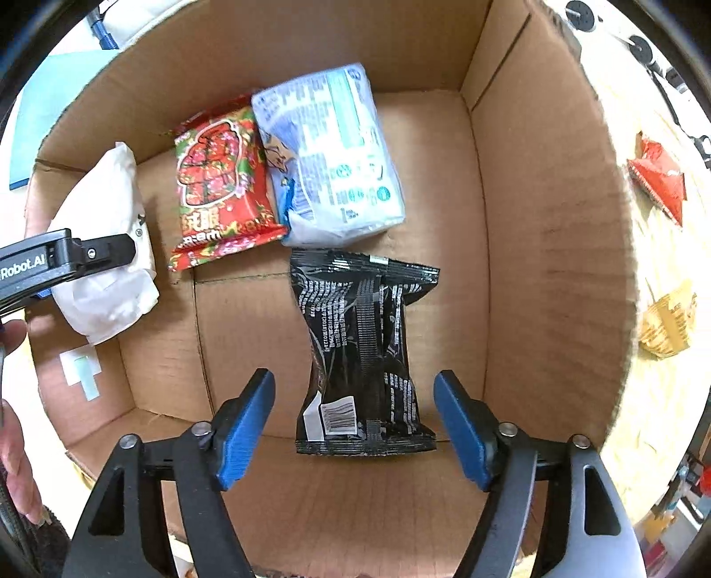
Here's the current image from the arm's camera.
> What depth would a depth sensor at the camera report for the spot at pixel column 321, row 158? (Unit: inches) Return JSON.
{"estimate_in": 4.2}
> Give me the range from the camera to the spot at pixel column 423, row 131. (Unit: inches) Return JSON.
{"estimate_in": 5.4}
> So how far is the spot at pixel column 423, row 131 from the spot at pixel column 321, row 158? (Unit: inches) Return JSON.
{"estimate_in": 2.9}
